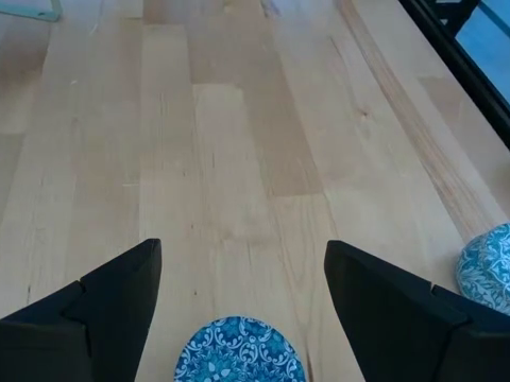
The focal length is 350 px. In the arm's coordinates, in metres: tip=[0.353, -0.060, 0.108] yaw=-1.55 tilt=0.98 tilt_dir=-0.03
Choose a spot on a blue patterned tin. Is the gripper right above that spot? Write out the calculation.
Blue patterned tin: at (233, 350)
Spot straight below the gripper: (219, 325)
Gap right in the image: about 0.007 m
Gap up in the image: about -0.011 m
Image right, in the arm's axes = (cos(yaw), sin(yaw)) = (cos(-1.55), sin(-1.55)) = (0.021, -1.000)
Image up, in the arm's axes = (-sin(yaw), cos(yaw)) = (1.000, 0.021)
Move = gap right * image right + gap up * image up = 0.007 * (0.021, -1.000) + (-0.011) * (1.000, 0.021) = (-0.011, -0.007) m
Target = tip + move = (0.353, -0.060) + (-0.011, -0.007) = (0.342, -0.067) m
Length of the move = sqrt((-0.011)^2 + (-0.007)^2) = 0.013 m
Lined up (within 0.02 m)? 0.013 < 0.02, so yes
